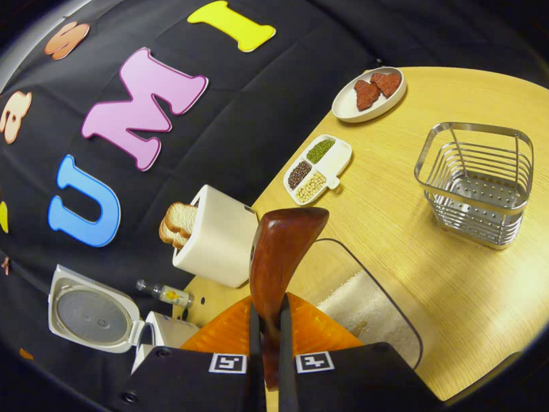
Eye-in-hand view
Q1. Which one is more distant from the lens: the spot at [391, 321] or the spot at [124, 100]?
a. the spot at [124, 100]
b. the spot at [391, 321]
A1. a

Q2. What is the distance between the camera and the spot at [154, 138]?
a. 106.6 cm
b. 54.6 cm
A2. b

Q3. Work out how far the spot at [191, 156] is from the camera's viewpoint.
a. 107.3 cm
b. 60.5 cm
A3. b

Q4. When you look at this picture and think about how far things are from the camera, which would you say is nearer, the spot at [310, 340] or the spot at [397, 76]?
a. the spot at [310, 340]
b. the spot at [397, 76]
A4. a

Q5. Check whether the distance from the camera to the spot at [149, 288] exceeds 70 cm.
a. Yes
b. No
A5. b

